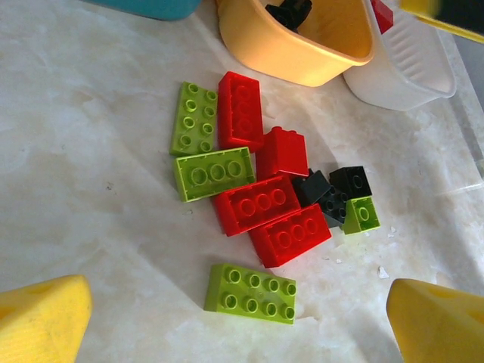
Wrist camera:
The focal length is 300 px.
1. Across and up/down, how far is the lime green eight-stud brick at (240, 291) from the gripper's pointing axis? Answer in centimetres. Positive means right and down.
0.1, 8.1
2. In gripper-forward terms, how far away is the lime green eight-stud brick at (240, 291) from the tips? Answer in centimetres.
7.9
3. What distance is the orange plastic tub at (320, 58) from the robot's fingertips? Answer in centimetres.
24.1
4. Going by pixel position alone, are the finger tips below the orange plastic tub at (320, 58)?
yes
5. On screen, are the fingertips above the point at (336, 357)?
yes
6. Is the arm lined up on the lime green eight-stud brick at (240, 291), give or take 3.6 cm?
no
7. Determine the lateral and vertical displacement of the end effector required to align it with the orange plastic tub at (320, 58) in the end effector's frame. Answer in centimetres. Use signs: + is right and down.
7.3, -5.6
